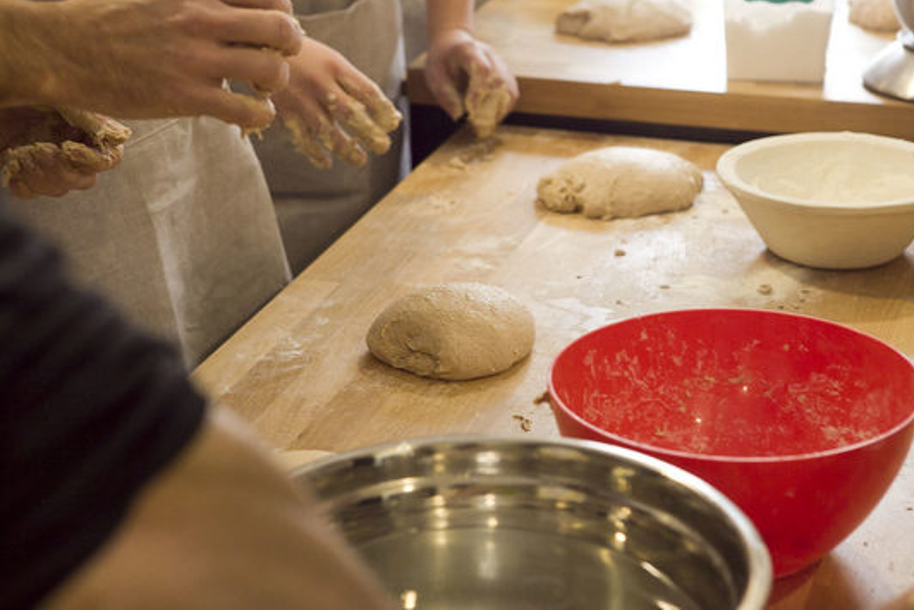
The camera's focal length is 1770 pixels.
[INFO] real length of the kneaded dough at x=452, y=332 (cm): 14
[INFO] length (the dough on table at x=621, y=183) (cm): 17
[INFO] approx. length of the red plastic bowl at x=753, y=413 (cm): 28
